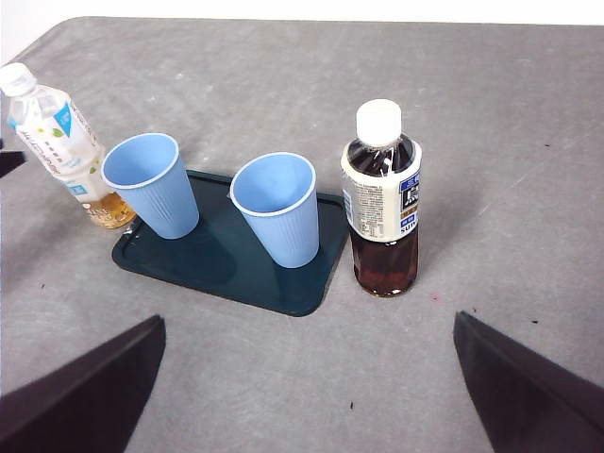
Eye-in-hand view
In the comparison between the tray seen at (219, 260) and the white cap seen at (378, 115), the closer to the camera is the white cap.
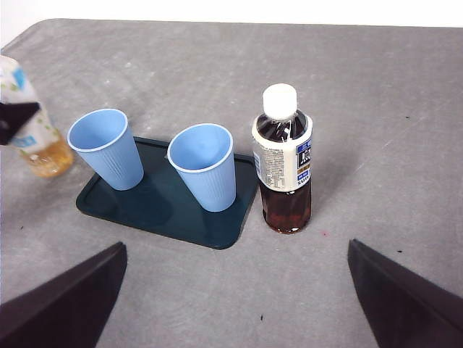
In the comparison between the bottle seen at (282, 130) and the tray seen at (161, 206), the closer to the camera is the bottle.
